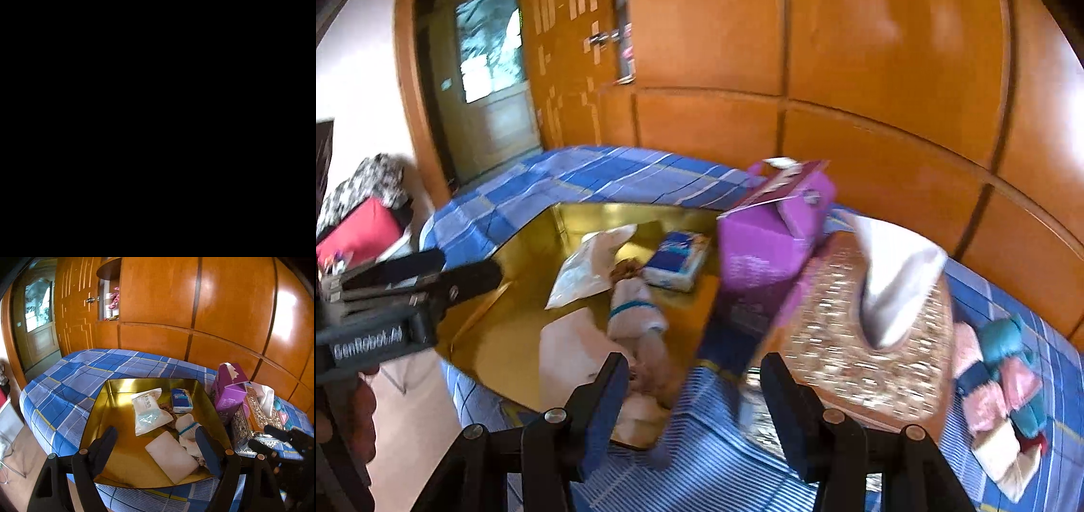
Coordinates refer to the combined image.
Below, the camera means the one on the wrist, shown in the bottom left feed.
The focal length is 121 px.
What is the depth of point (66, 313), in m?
0.939
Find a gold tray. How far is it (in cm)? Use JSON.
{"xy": [110, 394], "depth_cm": 34.8}
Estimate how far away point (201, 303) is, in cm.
37.8
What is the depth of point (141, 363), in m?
0.506
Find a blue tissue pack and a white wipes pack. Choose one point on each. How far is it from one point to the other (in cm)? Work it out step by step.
Blue tissue pack: pixel (181, 401), depth ~ 30.6 cm
White wipes pack: pixel (150, 412), depth ~ 25.2 cm
Gap in the image plane ~ 8.0 cm
Depth gap = 30.6 - 25.2 = 5.4 cm
Distance = sqrt(gap in the image plane**2 + depth gap**2) = sqrt(8.0**2 + 5.4**2) = 9.7 cm
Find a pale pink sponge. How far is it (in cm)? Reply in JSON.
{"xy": [172, 456], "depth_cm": 19.3}
